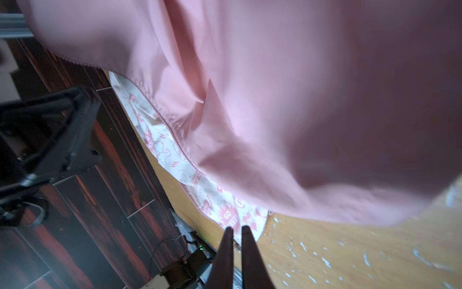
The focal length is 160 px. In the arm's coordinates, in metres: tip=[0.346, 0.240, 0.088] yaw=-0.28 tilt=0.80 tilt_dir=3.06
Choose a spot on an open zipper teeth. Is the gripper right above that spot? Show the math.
Open zipper teeth: pixel (173, 134)
Where the gripper would land: (297, 165)
Error right in the image ≈ -0.136 m
Error up in the image ≈ -0.010 m (measured in the arm's xy plane; from this camera angle, the point appears above the landing spot)
Image right, in the arm's axes = (cos(yaw), sin(yaw)) = (cos(-0.28), sin(-0.28)) = (0.961, -0.276)
Image up, in the arm's axes = (-sin(yaw), cos(yaw)) = (0.276, 0.961)
Move = error right × image right + error up × image up = -0.136 × (0.961, -0.276) + (-0.010) × (0.276, 0.961) = (-0.133, 0.028) m
New position = tip + move = (0.346, 0.240) + (-0.133, 0.028) = (0.213, 0.268) m
Distance to move = √((-0.133)² + 0.028²) = 0.136 m
Lined up (within 0.02 m)? 0.136 ≥ 0.02, so no
